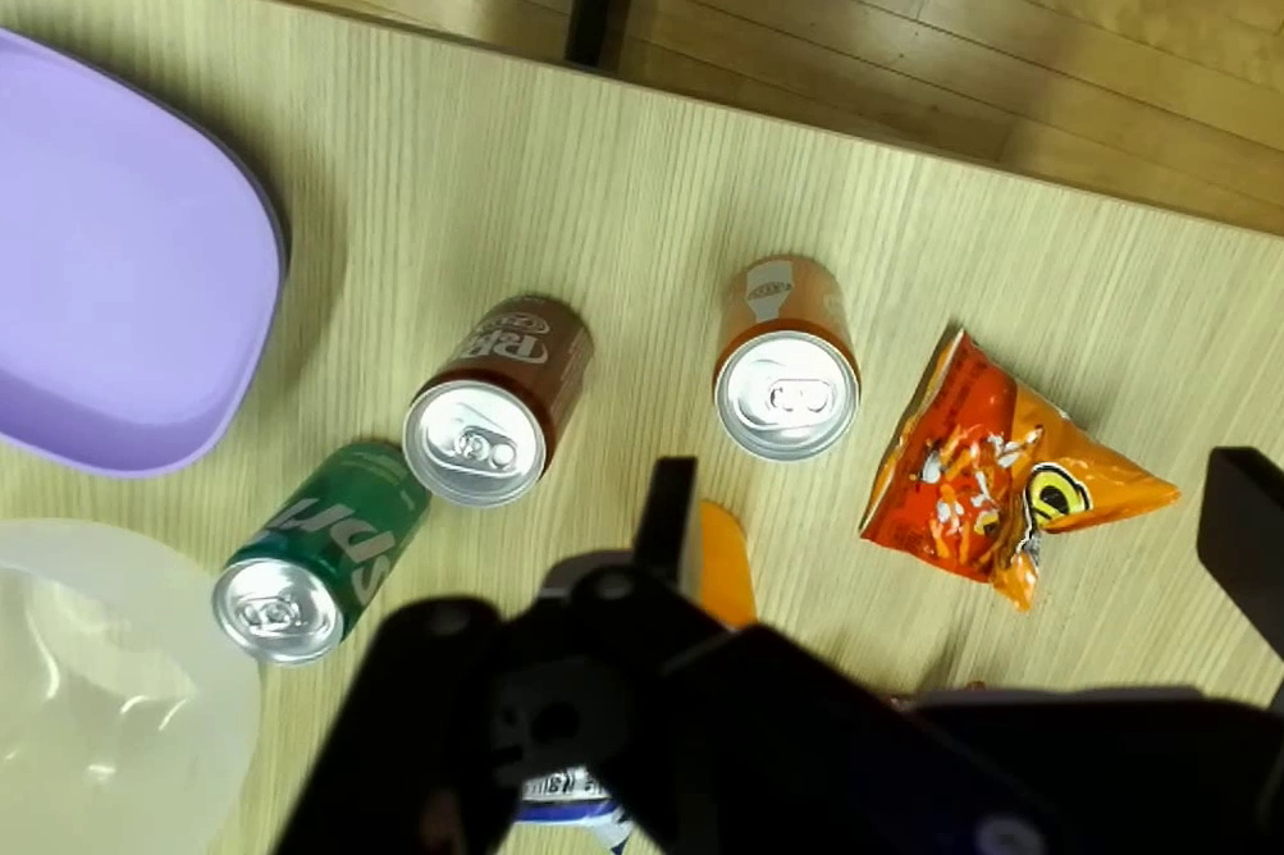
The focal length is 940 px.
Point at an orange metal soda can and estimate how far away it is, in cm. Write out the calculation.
Pixel: (784, 355)
Opposite edges: (713, 366), (853, 350)
Span in pixels = sqrt((853 - 713)^2 + (366 - 350)^2) = 141 px
Actual span: about 5.2 cm
Distance = focal length * actual span / span in pixels = 940 * 5.2 / 141 = 34.7 cm
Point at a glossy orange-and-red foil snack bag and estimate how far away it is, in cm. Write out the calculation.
Pixel: (974, 485)
Opposite edges: (944, 569), (1063, 412)
Span in pixels = sqrt((1063 - 944)^2 + (569 - 412)^2) = 197 px
Actual span: about 9.7 cm
Distance = focal length * actual span / span in pixels = 940 * 9.7 / 197 = 46.3 cm
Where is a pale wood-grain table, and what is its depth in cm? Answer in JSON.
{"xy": [1229, 343], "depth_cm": 44.7}
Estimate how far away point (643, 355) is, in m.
0.455
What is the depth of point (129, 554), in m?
0.437
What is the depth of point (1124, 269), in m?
0.435
